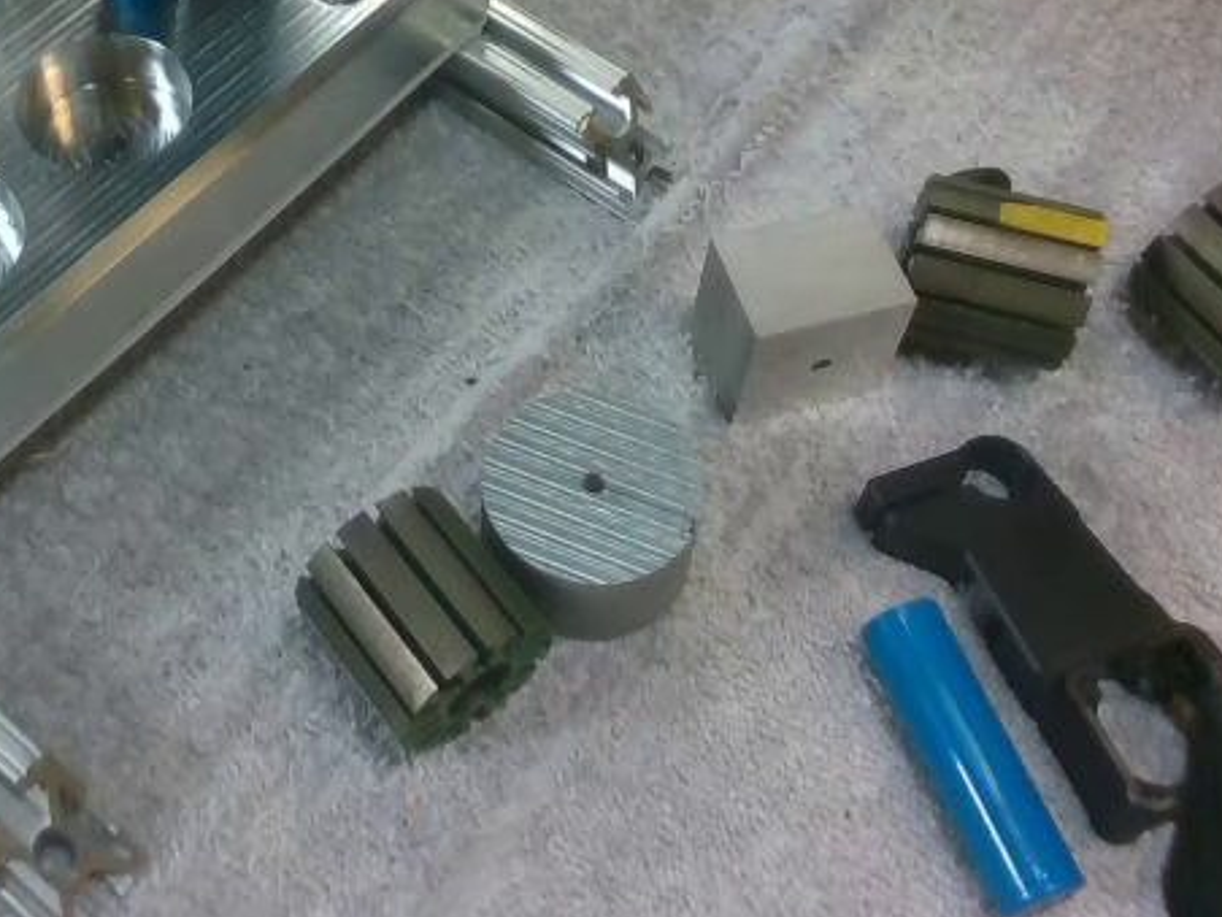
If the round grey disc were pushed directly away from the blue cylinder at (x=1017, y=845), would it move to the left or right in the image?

left

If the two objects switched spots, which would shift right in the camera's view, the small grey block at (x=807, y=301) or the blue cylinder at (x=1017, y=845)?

the small grey block

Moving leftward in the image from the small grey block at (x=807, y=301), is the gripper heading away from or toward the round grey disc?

toward

